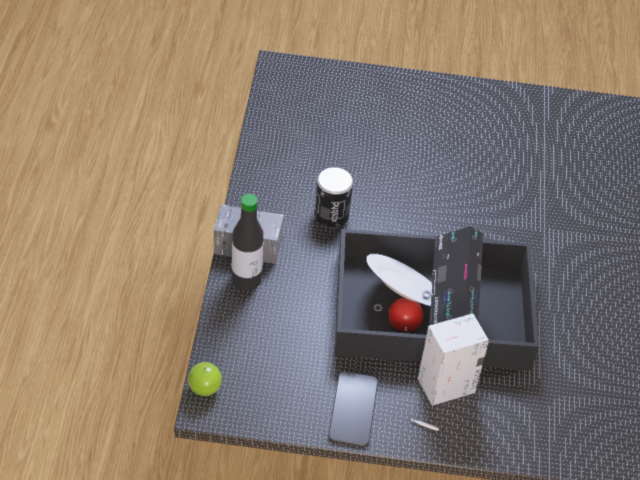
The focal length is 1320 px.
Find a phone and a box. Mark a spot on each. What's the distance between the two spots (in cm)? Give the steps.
Phone: at (353, 409), depth ≈ 243.8 cm
Box: at (452, 359), depth ≈ 237.0 cm
Gap across the image ≈ 20.2 cm
Depth gap = 243.8 − 237.0 = 6.8 cm
Distance = √(gap across the image² + depth gap²) = √(20.2² + 6.8²) = 21.3 cm
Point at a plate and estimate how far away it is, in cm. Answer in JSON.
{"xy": [400, 278], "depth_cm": 261.2}
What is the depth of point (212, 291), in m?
2.613
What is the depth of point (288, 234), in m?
2.727
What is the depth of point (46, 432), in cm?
342.1
